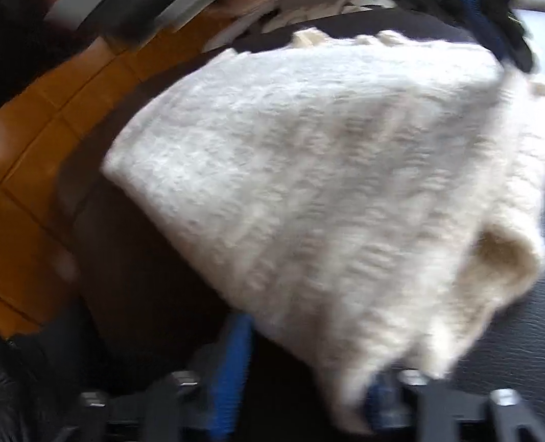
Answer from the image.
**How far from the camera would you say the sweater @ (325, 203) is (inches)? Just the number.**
5.3

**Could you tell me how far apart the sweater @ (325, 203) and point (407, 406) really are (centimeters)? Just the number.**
8.9

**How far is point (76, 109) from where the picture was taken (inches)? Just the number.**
43.6

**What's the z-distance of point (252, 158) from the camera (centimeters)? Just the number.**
18.6

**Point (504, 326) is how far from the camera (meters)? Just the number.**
0.094

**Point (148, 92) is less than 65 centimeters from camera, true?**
nope

